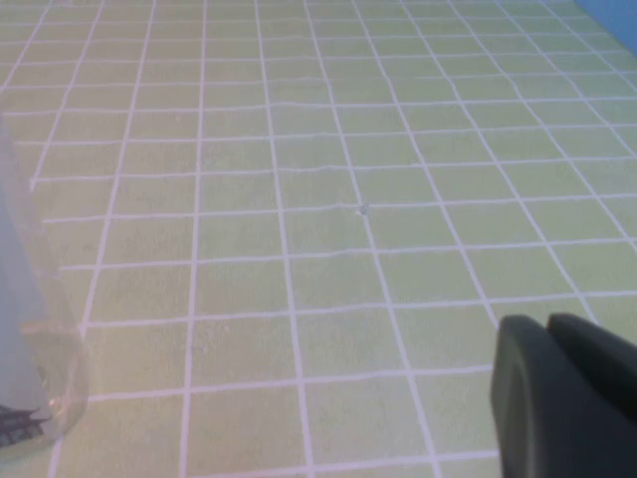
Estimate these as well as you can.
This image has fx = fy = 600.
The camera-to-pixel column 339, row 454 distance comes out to 25 centimetres.
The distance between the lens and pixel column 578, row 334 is 11 centimetres.
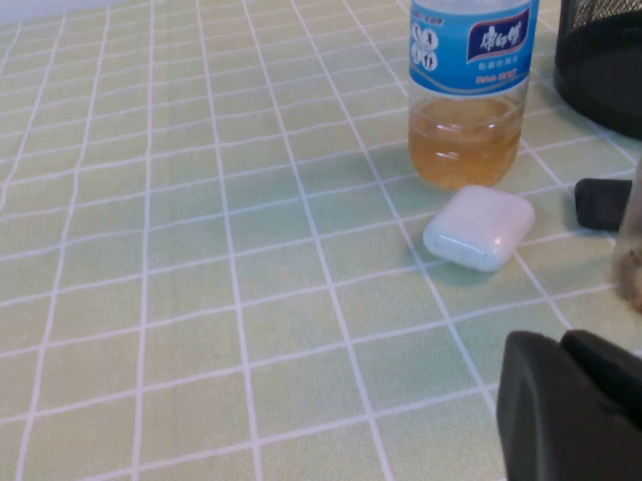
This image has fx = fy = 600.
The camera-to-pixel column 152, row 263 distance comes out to 34 centimetres.
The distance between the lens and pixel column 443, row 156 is 34 centimetres.
